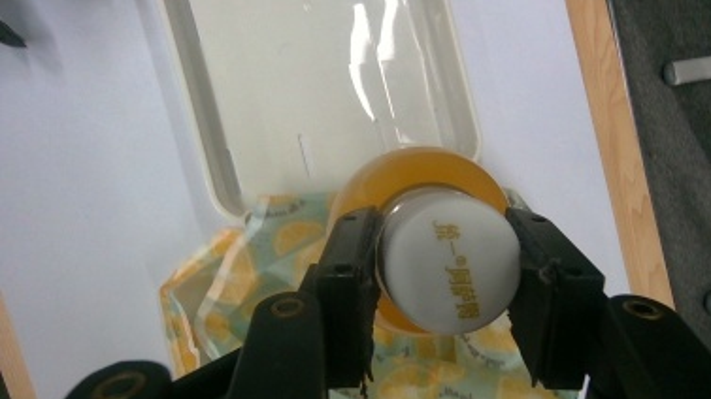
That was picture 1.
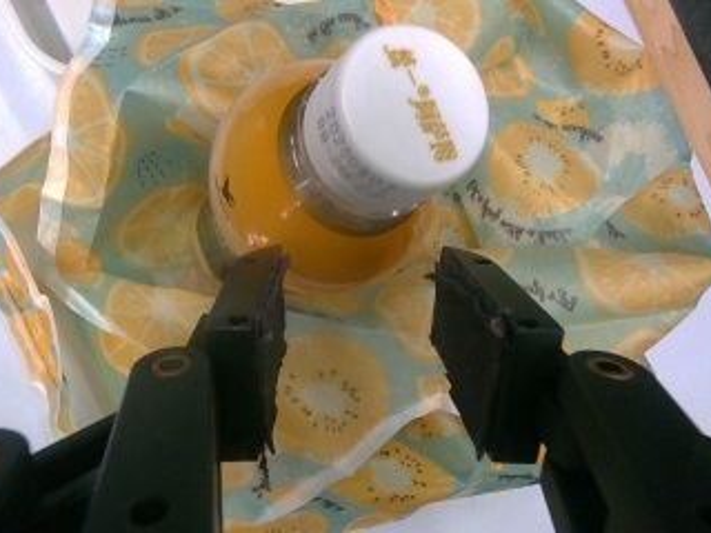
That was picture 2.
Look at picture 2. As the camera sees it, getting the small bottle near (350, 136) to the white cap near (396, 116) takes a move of 0.3 inches right, 0.1 inches up and 0.0 inches forward.
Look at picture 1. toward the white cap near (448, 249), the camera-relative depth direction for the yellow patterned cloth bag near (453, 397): closer
